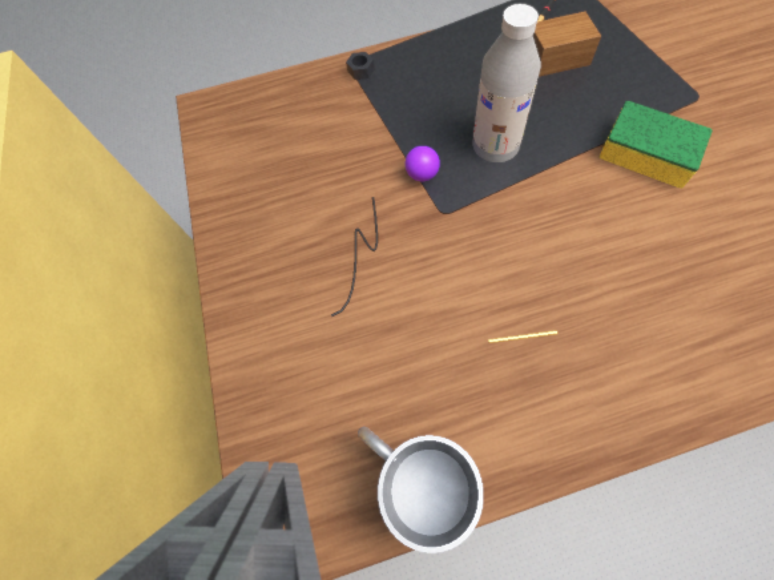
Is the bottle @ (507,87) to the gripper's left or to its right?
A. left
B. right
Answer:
B
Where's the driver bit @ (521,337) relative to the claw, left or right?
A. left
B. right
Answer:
B
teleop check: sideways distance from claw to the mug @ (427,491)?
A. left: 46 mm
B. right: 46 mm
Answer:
B
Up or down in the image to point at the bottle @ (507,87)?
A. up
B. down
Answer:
A
